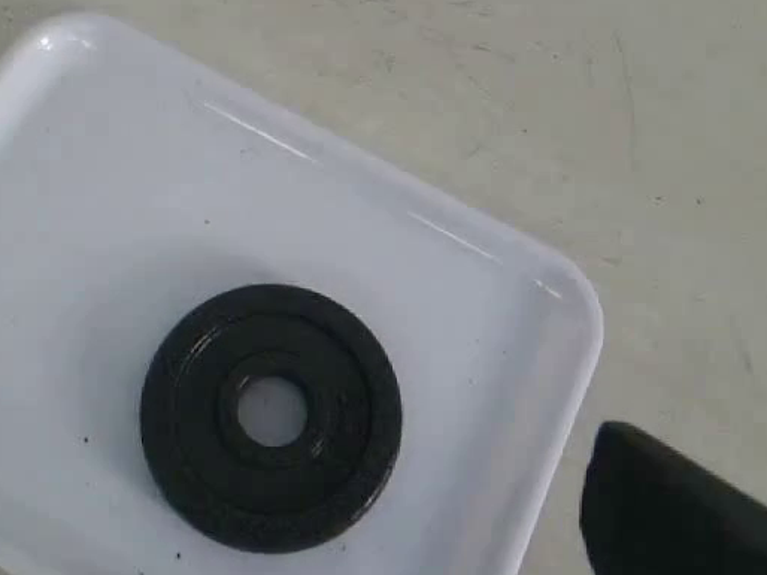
Find the true width of the round black metal plate. No need to be exact.
Around 0.09 m across.
Do you think the round black metal plate or the white tray is closer to the camera?
The round black metal plate is closer to the camera.
